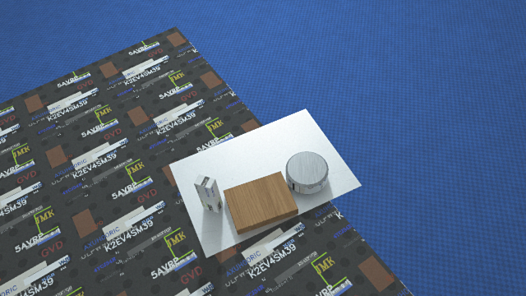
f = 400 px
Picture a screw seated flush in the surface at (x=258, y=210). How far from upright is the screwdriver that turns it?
0°
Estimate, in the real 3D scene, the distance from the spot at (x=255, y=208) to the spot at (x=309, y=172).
12.8cm
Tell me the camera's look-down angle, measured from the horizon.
54°
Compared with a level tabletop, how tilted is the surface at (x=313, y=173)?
0°
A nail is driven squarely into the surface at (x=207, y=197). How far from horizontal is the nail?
0°
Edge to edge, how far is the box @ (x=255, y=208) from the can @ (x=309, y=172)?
0.5cm
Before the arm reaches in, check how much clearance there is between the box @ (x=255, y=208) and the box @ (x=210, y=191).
0.8cm
